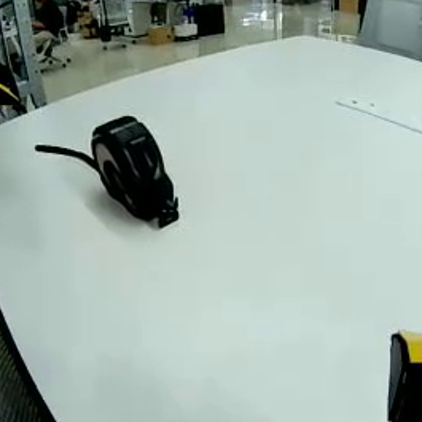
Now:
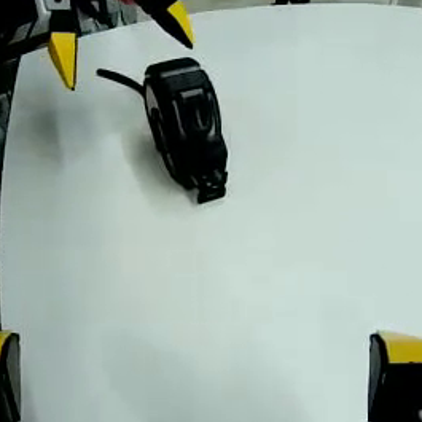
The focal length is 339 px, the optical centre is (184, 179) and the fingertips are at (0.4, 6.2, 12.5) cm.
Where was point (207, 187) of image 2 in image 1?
[164, 213]
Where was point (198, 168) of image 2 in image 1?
[153, 200]
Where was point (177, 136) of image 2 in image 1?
[132, 177]
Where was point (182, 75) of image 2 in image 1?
[127, 129]
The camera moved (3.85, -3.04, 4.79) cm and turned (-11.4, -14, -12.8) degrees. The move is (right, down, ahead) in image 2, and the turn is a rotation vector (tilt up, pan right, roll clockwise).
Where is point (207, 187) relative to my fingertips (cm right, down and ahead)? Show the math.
Match in image 1: (164, 213)
Lens distortion: small
Corrected for the turn = (164, 213) rotated by (11.4, 14, 12.8) degrees = (248, 150)
Disparity in x = 248 − 207 = 41 px
Pixels from centre = 248 − 184 = 64 px
Depth = (focal length × move right − pixels from centre × move ahead) ÷ disparity = (339 × 3.85 − 64 × 4.79) ÷ 41 = (1305.15 − 306.56) ÷ 41 = 998.59 ÷ 41 = 24.4 cm
Right of the camera = (x − centre x) × depth ÷ focal length = (207 − 184) × 24.4 ÷ 339 = 1.7 cm
Down from the camera = (y − centre y) × depth ÷ focal length = (187 − 179) × 24.4 ÷ 339 = 0.6 cm
Offset = (right, down, depth) − fingertips = (1.7, 0.6, 24.4) − (0.4, 6.2, 12.5) = (1.3, -5.6, 11.9) cm
Between the fingers? no
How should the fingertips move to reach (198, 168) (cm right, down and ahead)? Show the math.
Match in image 1: (153, 200)
Lens distortion: small
Corrected for the turn = (153, 200) rotated by (11.4, 14, 12.8) degrees = (240, 134)
Disparity in x = 240 − 198 = 42 px
Pixels from centre = 240 − 184 = 56 px
Depth = (focal length × move right − pixels from centre × move ahead) ÷ disparity = (339 × 3.85 − 56 × 4.79) ÷ 42 = (1305.15 − 268.24) ÷ 42 = 1036.91 ÷ 42 = 24.7 cm
Right of the camera = (x − centre x) × depth ÷ focal length = (198 − 184) × 24.7 ÷ 339 = 1.0 cm
Down from the camera = (y − centre y) × depth ÷ focal length = (168 − 179) × 24.7 ÷ 339 = -0.8 cm
Offset = (right, down, depth) − fingertips = (1.0, -0.8, 24.7) − (0.4, 6.2, 12.5) = (0.6, -7.0, 12.2) cm
Between the fingers? no
